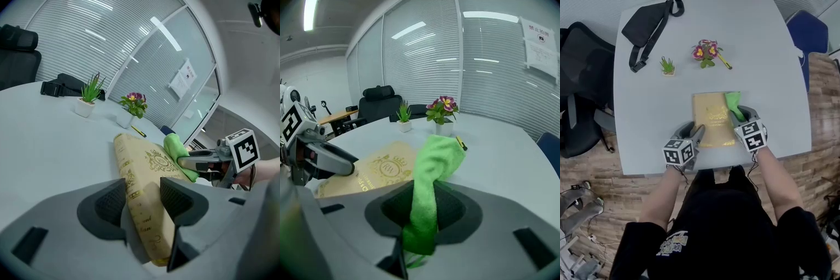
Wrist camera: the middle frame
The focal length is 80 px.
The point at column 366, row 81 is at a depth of 53.7 inches.
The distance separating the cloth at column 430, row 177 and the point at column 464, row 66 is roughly 33.6 inches.
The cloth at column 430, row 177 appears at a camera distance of 3.8 inches.
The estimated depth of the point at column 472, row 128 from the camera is 15.6 inches.
